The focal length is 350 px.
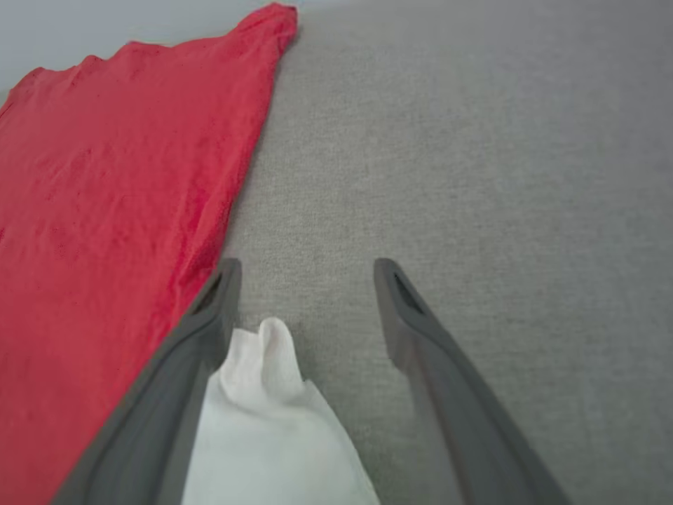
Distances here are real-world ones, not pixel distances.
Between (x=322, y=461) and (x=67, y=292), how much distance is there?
0.18 meters

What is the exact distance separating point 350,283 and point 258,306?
0.05 meters

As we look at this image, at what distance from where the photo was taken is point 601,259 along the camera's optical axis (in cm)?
17.0

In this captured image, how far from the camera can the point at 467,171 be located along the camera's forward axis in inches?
7.86

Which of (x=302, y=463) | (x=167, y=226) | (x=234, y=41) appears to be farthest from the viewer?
(x=234, y=41)

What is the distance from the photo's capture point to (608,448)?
14.0cm

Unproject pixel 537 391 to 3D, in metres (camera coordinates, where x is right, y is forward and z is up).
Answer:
(0.084, 0.150, -0.058)

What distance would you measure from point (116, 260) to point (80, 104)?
21.7 cm

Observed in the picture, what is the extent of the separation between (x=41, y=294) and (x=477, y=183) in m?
0.27

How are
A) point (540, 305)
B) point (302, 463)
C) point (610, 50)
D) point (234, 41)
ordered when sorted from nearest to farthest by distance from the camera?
point (302, 463), point (540, 305), point (610, 50), point (234, 41)

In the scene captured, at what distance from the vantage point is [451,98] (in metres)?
0.23

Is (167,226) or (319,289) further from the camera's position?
(167,226)

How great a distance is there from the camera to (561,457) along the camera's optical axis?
0.462 ft

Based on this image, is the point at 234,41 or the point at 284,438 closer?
the point at 284,438

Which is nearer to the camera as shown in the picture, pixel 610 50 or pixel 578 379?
pixel 578 379

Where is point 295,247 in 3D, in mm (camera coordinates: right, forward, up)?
(-23, 189, 3)

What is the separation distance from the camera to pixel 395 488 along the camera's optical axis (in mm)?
141

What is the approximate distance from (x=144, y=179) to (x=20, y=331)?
0.12 metres

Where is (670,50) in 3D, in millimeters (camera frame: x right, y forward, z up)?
(224, 234, 136)

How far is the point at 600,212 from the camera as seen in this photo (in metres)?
0.18

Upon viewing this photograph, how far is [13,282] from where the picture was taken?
204 mm

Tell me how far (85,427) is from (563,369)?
0.23 metres

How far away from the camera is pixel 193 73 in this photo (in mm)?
294
